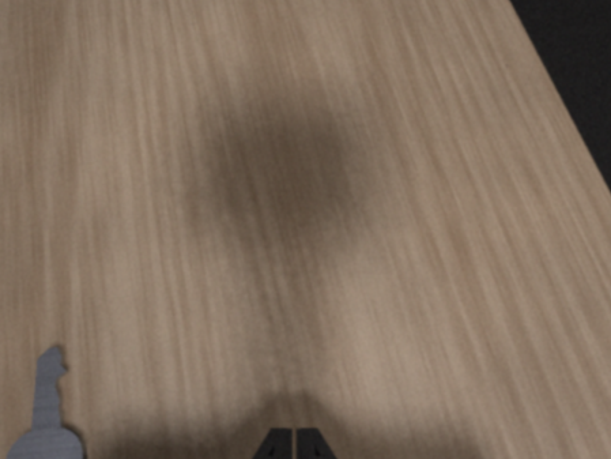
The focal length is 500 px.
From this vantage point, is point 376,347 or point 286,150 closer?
point 376,347

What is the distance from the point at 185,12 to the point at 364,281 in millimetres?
127

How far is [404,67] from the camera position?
0.186 m

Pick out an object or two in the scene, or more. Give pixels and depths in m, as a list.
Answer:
- key (48, 437): 0.138 m

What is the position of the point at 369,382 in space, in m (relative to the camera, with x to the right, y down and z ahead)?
(0.018, 0.044, 0.146)

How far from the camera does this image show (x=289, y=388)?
0.477ft

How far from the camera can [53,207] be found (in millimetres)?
167

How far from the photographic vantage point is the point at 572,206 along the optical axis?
0.542 feet

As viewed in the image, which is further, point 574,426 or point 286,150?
point 286,150

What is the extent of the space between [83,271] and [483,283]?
12.6 centimetres

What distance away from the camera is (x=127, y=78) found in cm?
18.5

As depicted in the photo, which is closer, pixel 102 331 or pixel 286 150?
pixel 102 331

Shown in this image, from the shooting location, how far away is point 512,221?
0.164 m

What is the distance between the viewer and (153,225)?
0.164 meters

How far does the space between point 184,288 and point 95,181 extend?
0.164 feet

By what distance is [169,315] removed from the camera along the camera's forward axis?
0.503ft

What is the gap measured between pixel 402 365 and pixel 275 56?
0.391ft

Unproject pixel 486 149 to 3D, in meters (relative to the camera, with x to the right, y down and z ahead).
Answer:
(0.062, -0.028, 0.173)
